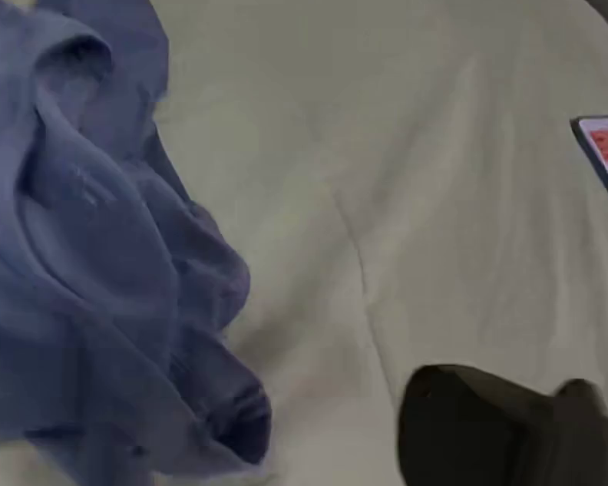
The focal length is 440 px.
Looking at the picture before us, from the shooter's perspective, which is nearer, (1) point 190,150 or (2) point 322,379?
(2) point 322,379

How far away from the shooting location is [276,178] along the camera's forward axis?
218 mm

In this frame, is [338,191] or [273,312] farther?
[338,191]

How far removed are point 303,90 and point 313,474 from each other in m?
0.20

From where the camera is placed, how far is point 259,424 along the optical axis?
7.07 inches

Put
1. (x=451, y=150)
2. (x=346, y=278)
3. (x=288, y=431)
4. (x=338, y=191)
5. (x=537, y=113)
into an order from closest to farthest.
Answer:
(x=288, y=431)
(x=346, y=278)
(x=338, y=191)
(x=451, y=150)
(x=537, y=113)

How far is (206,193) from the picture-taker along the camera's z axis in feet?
0.66

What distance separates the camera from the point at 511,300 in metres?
0.23

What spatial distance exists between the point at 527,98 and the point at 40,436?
1.259 ft

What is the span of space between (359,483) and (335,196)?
0.436ft

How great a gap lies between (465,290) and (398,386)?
0.208 ft

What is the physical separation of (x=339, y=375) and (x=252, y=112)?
0.474ft

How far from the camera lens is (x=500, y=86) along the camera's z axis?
12.70 inches

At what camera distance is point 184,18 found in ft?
0.87

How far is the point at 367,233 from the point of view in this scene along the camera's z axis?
218mm

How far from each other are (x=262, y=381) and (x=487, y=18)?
0.39 metres

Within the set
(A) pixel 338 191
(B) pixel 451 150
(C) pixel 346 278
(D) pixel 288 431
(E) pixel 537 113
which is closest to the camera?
(D) pixel 288 431

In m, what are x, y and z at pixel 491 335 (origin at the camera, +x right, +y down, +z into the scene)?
(0.097, 0.049, 0.213)

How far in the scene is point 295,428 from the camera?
0.17 meters

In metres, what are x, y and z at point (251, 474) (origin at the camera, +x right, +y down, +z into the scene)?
(-0.014, 0.091, 0.159)

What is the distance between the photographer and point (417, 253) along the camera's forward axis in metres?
0.22

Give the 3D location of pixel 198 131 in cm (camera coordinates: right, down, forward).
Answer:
(-5.4, -5.8, 21.8)
